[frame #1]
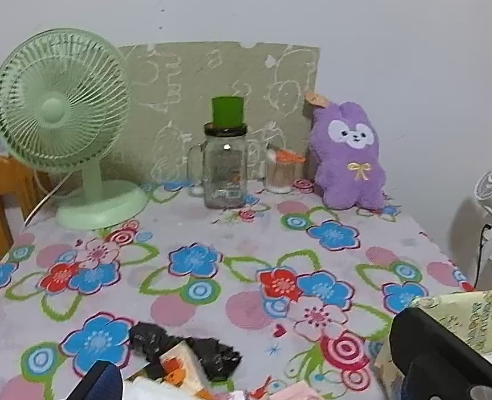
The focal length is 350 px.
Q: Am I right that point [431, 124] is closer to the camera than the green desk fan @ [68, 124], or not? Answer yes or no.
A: no
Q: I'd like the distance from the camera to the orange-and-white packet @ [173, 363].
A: Close to 0.253 metres.
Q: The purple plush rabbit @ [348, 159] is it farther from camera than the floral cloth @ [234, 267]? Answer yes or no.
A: yes
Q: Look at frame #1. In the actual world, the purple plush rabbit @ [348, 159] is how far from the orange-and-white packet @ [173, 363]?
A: The distance is about 0.471 metres.
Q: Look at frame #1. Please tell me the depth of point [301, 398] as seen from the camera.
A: Maybe 0.261 metres.
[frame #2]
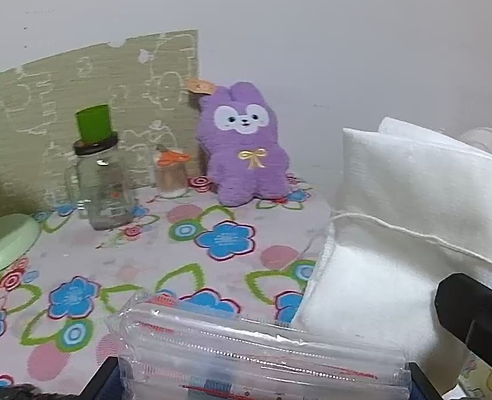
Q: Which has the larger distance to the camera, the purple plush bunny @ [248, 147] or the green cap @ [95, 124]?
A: The purple plush bunny is the farther one.
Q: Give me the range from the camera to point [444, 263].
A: Around 0.097 metres.
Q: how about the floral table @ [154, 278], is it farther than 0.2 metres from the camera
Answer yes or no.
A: yes
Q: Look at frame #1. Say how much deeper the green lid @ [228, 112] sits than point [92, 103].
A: Close to 0.121 metres.
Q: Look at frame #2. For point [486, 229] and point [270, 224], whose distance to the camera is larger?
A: I'd go with point [270, 224].
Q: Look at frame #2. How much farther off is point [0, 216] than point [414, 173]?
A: It's 0.485 metres farther away.
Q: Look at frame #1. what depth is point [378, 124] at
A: It's roughly 0.714 metres from the lens.
